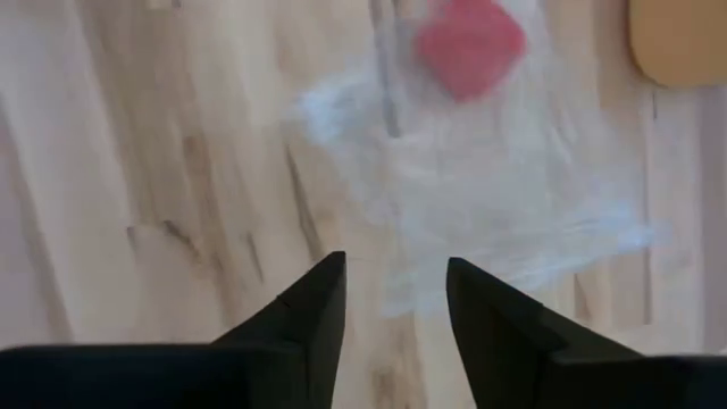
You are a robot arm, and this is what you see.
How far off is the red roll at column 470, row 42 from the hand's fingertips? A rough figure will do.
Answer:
21 centimeters
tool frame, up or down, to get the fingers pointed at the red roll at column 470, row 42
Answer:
up
